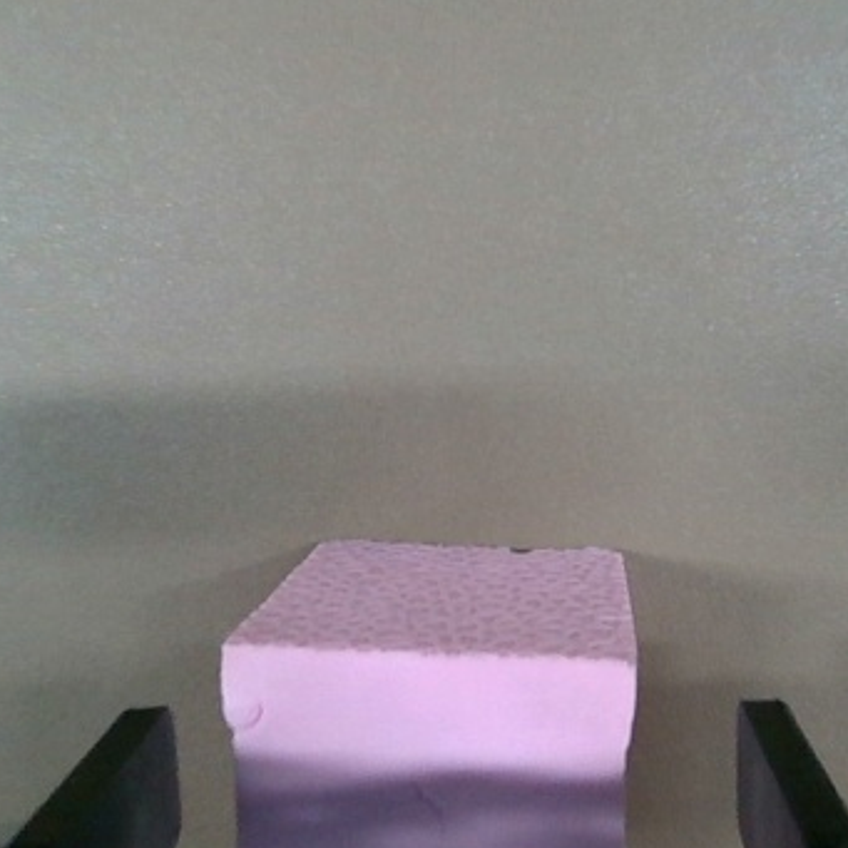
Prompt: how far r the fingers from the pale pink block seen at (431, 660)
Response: I estimate 0.045 m.

